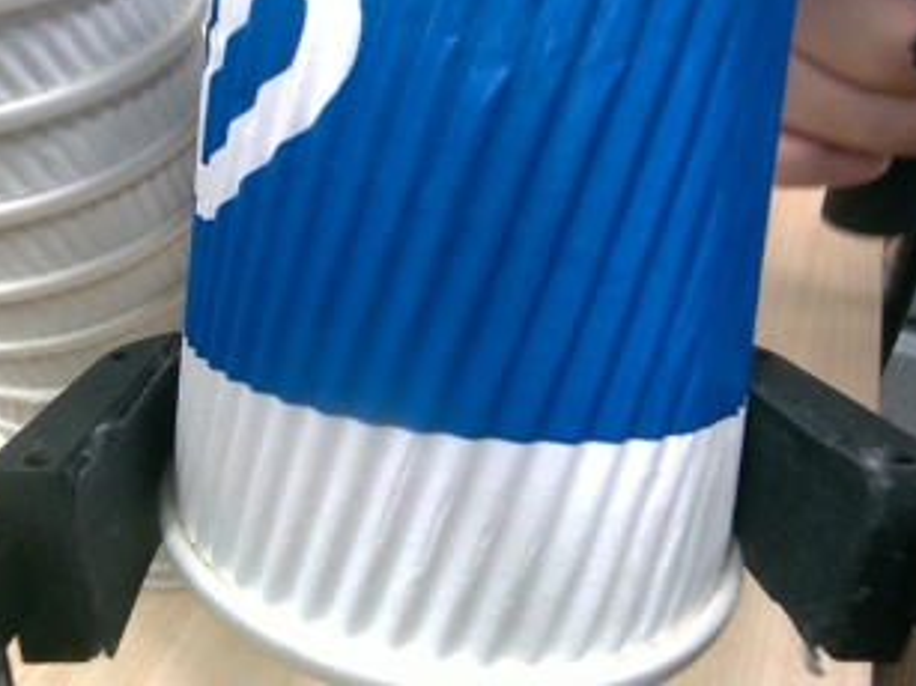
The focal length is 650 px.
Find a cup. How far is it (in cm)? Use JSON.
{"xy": [487, 141], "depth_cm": 5.4}
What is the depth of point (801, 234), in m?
0.336
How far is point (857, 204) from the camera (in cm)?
19.2
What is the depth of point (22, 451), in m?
0.068
